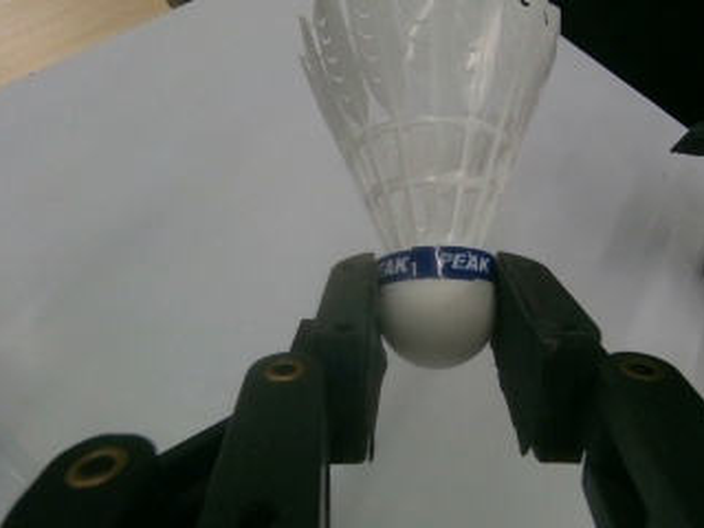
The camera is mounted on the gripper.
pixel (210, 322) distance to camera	278mm
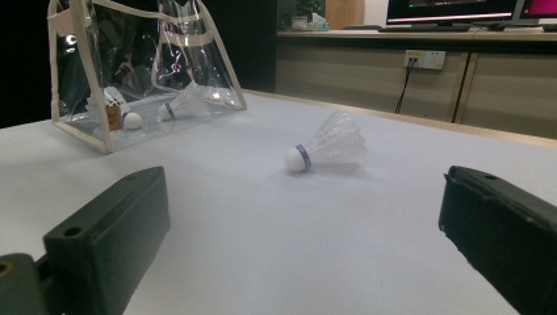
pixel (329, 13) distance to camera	2136mm
